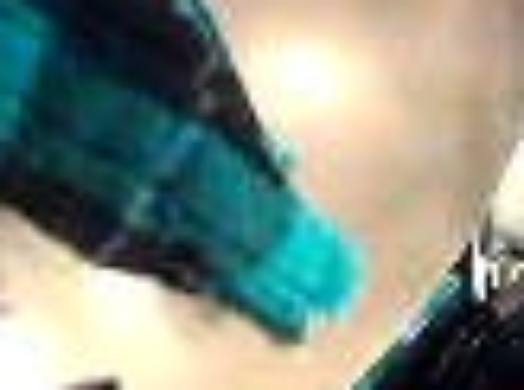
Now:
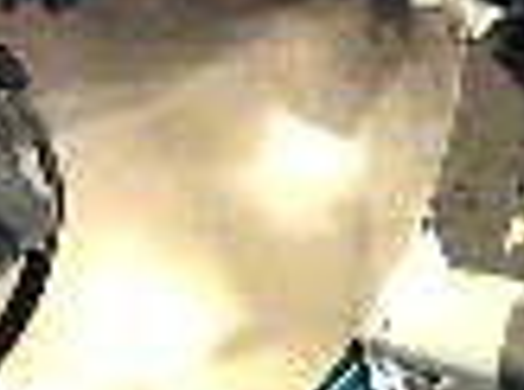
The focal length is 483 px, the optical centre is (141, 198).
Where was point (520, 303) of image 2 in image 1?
out of view
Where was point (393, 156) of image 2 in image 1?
out of view
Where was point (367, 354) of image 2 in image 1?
[470, 231]
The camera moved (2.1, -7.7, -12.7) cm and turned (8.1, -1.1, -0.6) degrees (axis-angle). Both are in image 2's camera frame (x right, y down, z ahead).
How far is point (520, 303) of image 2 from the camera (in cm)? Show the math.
Same point in image 1: out of view, so can't triangulate
Depth by eye ≈ 30.3 cm
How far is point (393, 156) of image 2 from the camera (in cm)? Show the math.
Same point in image 1: out of view, so can't triangulate
Depth by eye ≈ 31.1 cm
